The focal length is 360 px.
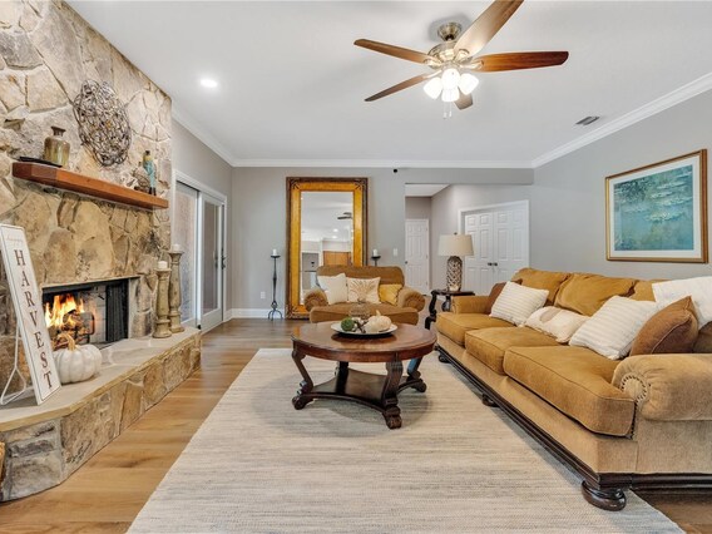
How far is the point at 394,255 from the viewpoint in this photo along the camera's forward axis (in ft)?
19.6

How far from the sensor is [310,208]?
19.4ft

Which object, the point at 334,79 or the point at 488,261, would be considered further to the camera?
the point at 488,261

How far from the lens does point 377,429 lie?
2176 millimetres

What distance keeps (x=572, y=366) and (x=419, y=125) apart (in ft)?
10.9

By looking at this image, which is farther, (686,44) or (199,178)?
(199,178)

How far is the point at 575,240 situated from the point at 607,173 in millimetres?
1002

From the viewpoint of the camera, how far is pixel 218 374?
125 inches

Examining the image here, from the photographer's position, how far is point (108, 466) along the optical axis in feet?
5.82

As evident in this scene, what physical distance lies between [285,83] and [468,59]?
1642mm

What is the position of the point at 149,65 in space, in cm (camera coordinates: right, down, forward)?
(-171, -167, 295)

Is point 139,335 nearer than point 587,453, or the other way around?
point 587,453

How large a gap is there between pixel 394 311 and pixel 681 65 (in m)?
3.30

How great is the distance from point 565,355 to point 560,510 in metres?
0.81

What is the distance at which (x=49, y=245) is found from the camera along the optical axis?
208 cm

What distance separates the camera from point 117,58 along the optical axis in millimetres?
2740

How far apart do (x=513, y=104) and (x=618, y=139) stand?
164cm

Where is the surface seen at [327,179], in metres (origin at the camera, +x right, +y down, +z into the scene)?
(-0.46, -1.42, 5.84)

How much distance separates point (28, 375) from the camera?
1.94 meters

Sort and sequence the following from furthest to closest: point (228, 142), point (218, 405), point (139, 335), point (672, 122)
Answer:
point (228, 142) > point (672, 122) > point (139, 335) > point (218, 405)

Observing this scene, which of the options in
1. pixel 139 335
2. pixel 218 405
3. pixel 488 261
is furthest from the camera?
pixel 488 261

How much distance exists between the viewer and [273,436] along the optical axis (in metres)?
2.08

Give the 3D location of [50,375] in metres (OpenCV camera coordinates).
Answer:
(-1.53, 0.54, 1.78)
